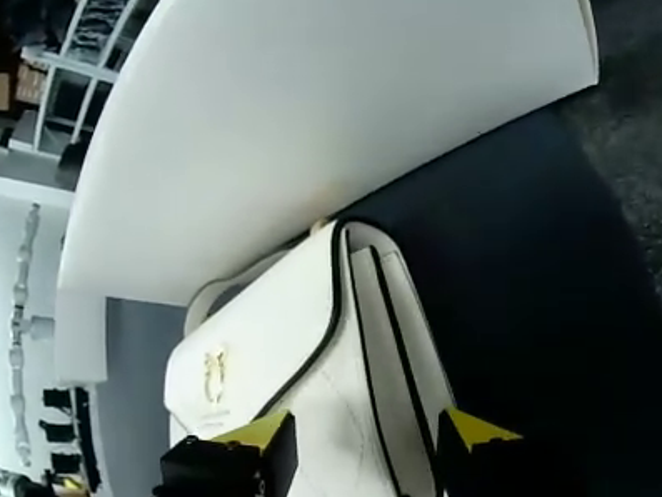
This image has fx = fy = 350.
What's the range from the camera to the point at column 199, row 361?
193 millimeters
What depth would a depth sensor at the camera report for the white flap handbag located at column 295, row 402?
125 millimeters
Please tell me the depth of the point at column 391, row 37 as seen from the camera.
108 millimeters
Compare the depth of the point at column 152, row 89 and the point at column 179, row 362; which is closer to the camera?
the point at column 152, row 89
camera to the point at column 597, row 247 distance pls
110 millimeters
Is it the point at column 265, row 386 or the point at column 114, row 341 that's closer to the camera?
the point at column 265, row 386
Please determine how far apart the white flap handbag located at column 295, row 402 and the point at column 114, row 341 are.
715 millimeters
